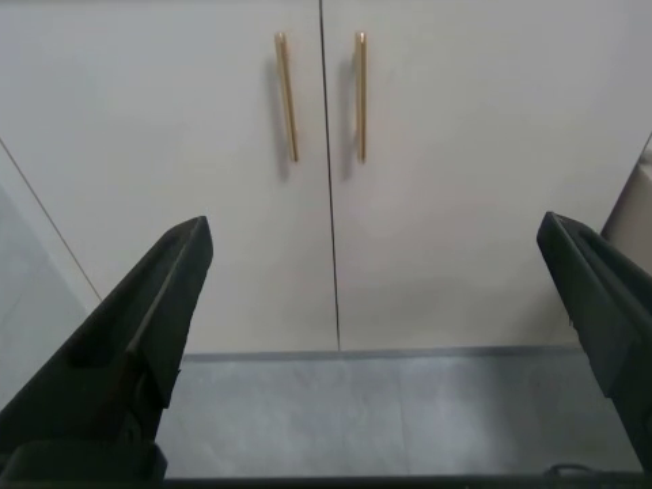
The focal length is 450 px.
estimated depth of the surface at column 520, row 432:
0.876 m
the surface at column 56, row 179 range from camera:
0.605 m
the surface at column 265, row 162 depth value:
0.586 m
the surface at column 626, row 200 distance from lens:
0.627 m
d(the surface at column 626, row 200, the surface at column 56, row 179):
0.803 m
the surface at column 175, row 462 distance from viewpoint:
0.873 m
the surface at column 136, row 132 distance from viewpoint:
0.554 m
